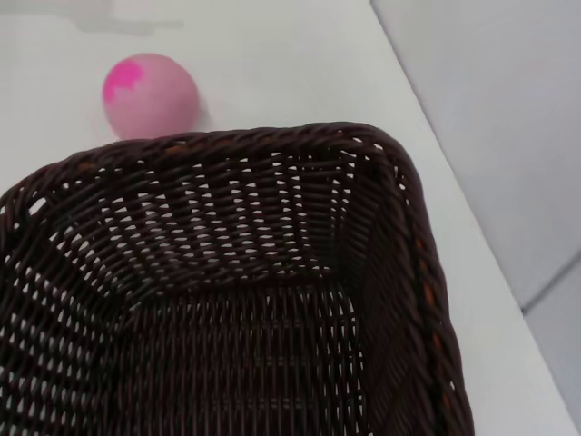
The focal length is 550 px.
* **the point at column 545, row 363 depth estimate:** 36 cm
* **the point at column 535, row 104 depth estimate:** 34 cm
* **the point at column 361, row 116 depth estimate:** 48 cm
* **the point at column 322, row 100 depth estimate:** 48 cm
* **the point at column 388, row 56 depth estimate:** 53 cm
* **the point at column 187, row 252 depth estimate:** 34 cm
